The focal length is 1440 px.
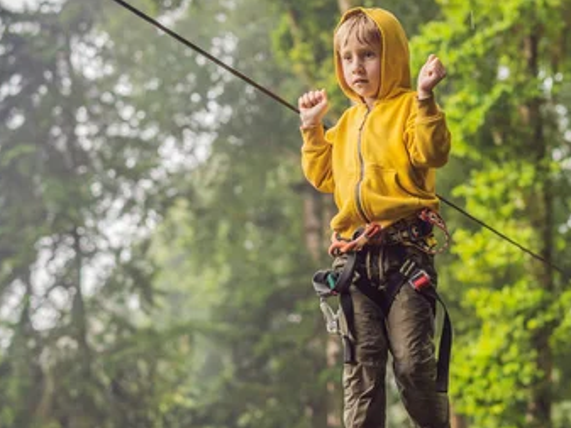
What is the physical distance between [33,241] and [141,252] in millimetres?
2777

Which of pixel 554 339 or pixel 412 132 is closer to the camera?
pixel 412 132

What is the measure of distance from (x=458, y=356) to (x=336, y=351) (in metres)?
8.46

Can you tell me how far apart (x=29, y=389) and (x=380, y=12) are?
23457mm

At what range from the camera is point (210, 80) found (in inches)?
1258

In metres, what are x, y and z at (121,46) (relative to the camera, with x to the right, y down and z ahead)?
(-3.83, -3.91, 33.70)

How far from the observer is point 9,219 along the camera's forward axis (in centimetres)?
2903

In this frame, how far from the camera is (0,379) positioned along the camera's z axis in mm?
27324

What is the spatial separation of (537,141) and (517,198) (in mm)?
994

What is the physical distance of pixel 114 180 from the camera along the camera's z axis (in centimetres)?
3011

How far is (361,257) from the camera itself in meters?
4.88

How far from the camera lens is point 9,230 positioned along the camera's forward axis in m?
28.7

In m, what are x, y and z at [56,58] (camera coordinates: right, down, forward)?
(-4.71, -3.22, 29.89)

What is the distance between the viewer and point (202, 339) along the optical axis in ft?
138

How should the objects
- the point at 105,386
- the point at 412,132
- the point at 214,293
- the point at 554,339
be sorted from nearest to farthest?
1. the point at 412,132
2. the point at 554,339
3. the point at 105,386
4. the point at 214,293

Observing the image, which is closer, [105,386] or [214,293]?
[105,386]

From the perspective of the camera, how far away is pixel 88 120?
3054cm

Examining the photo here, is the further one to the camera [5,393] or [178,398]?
[178,398]

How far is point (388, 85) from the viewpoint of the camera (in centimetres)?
498

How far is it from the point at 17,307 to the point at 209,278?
637cm

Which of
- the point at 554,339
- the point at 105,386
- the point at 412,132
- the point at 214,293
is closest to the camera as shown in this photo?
the point at 412,132

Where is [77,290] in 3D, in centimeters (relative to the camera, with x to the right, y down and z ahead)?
(-411, 151, 2857)

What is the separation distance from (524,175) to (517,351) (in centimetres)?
217
